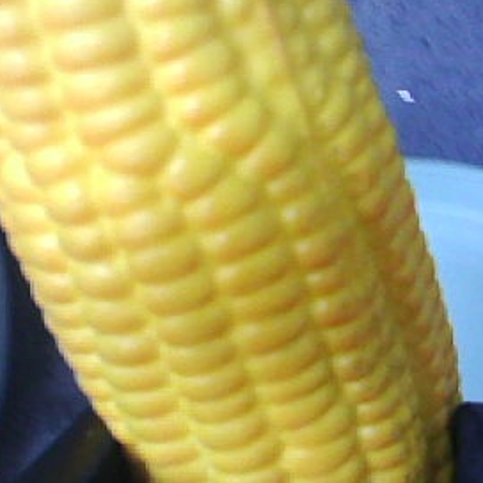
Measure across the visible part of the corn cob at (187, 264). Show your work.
True span: about 4.4 cm
Edge pixels: (49, 320), (404, 177)
Span in the image = sqrt((404 - 49)^2 + (320 - 177)^2) = 383 px
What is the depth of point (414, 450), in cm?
10.4
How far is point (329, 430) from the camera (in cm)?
10.2
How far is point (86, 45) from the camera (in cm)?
8.4
